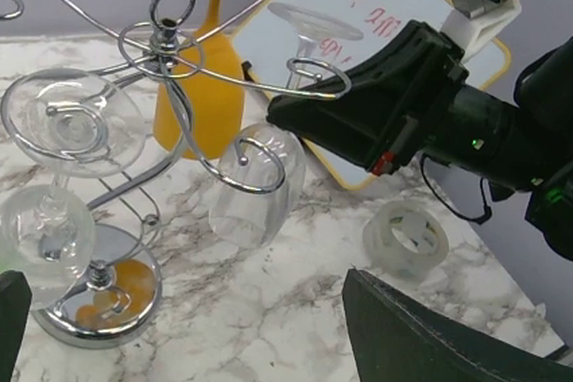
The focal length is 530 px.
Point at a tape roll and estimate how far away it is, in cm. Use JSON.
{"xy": [414, 259], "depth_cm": 71.3}
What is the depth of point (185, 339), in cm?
58.0
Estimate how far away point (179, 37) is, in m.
0.361
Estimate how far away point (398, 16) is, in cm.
76.2
